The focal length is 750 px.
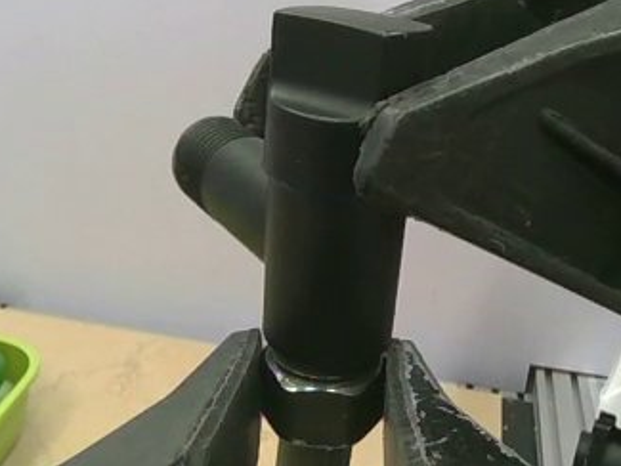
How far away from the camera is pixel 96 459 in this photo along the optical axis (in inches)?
3.44

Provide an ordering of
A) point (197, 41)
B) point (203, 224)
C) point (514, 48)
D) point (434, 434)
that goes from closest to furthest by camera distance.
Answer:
1. point (434, 434)
2. point (514, 48)
3. point (197, 41)
4. point (203, 224)

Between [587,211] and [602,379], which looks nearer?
[587,211]

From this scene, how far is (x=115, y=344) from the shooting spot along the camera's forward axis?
35.09 inches

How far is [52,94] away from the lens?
2.958 feet

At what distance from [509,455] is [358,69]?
6.0 cm

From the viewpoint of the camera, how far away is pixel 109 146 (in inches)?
35.71

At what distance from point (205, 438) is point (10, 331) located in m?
0.888

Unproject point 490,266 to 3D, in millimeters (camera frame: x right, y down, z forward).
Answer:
(206, 38, 842)

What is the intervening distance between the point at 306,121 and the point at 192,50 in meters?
0.758

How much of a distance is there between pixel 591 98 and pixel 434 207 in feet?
0.122

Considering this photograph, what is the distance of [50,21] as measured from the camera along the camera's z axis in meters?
0.869

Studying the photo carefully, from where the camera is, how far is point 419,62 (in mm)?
118

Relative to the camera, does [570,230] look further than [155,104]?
No

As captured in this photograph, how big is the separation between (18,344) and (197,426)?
69.0cm

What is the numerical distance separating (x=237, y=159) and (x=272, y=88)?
0.090 ft

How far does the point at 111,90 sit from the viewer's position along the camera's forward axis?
88.0 cm

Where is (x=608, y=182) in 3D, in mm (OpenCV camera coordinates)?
(56, -9, 136)

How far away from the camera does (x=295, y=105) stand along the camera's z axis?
0.379ft

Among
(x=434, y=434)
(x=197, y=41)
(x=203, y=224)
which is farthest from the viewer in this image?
(x=203, y=224)

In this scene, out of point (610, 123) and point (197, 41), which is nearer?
point (610, 123)

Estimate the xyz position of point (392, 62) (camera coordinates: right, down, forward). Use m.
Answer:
(0.013, -0.026, 0.113)

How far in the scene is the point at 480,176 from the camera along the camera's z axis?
0.118 metres
